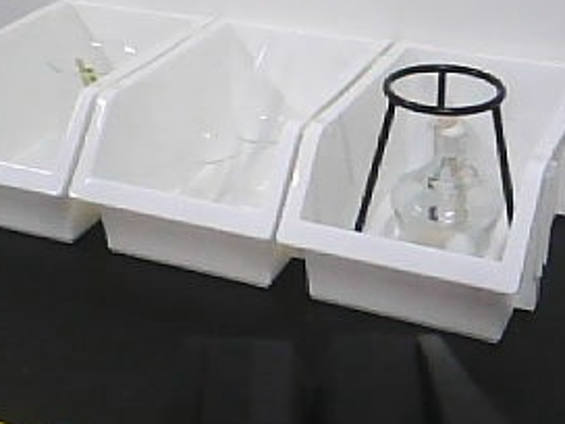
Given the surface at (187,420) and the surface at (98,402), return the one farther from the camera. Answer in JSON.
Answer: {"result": "surface at (98,402)"}
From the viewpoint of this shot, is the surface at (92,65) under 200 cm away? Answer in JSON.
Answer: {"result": true}
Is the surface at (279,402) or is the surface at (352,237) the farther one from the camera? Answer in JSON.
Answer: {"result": "surface at (352,237)"}
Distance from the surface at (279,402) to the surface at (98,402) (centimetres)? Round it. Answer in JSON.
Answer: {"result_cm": 52}
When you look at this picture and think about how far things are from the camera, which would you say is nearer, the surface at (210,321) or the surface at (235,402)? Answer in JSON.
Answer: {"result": "surface at (235,402)"}
